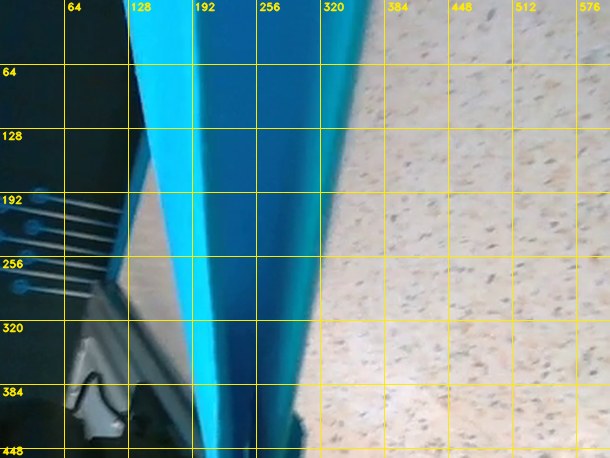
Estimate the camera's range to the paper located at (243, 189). It's 5.8 cm away.
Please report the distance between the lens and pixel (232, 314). 6.0 cm, roughly.
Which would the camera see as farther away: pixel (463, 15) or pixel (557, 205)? I think pixel (463, 15).
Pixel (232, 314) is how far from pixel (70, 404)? Somewhere around 78.4 cm.
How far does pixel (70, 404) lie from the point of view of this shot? 76.0 cm.
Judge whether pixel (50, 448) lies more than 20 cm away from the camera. Yep
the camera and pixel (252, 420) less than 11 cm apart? Yep
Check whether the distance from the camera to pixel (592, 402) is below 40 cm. Yep
